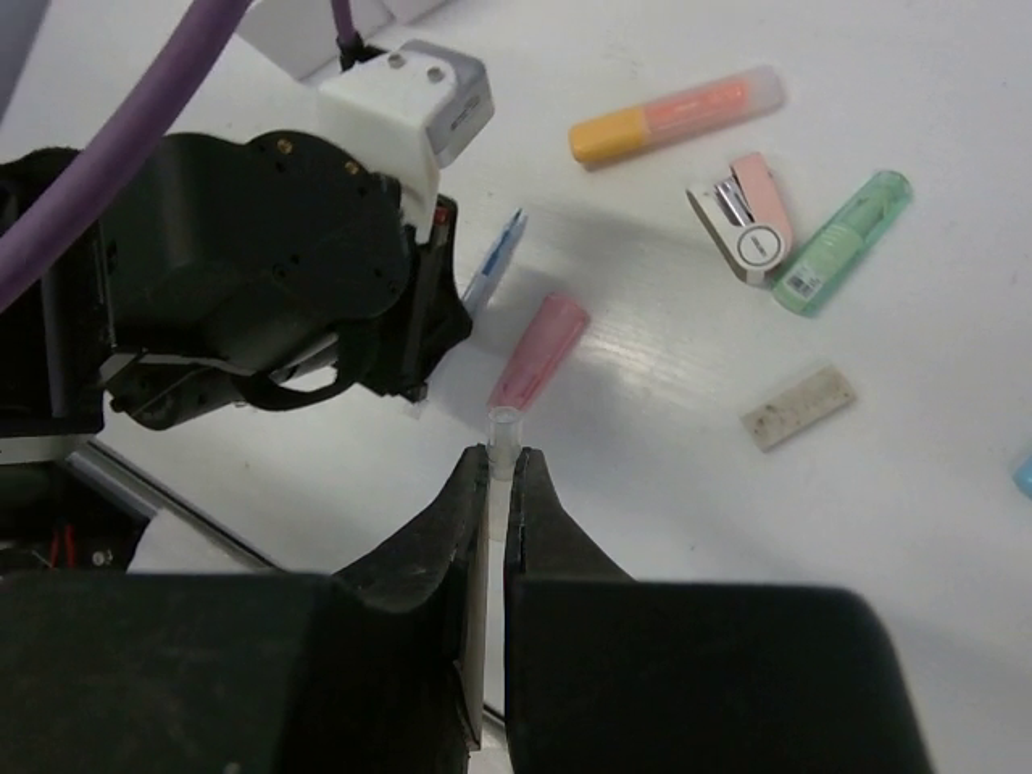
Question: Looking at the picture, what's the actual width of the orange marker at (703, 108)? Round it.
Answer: I'd say 2 cm.

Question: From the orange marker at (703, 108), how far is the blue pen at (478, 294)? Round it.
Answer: Just about 17 cm.

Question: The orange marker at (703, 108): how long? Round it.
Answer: I'd put the orange marker at (703, 108) at 12 cm.

